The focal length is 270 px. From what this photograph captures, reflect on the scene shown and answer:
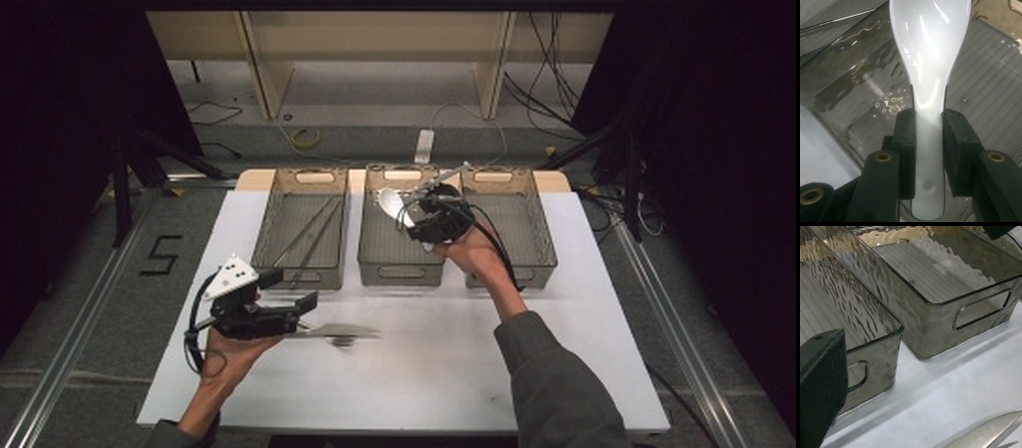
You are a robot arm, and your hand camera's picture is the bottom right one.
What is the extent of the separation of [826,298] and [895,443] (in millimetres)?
203

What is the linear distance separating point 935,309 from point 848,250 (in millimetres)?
175

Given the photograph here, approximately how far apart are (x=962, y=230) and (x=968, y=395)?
9.24 inches

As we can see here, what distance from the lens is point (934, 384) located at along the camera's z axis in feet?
0.866

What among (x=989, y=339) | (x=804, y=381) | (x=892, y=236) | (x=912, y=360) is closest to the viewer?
(x=804, y=381)

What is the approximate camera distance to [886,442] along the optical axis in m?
0.220

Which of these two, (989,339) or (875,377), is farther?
(989,339)

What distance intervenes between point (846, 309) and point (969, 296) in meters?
0.142

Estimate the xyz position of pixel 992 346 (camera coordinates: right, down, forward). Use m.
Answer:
(0.096, 0.011, 0.310)

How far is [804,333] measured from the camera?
294 mm

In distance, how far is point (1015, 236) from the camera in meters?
0.512

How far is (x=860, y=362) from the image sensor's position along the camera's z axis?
0.197 m

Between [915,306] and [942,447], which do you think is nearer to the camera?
[942,447]

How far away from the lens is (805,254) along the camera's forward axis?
1.213 ft

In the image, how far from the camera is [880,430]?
22.6 centimetres

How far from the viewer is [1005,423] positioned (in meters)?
0.235

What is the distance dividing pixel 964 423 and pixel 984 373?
2.55 inches

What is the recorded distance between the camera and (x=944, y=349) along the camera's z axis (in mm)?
291

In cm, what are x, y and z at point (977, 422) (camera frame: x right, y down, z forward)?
(6.0, 7.7, 23.9)

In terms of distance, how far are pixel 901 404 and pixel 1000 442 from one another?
0.301 feet

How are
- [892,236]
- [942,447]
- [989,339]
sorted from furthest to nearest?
[892,236], [989,339], [942,447]

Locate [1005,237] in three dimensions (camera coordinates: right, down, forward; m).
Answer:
(0.135, -0.142, 0.365)
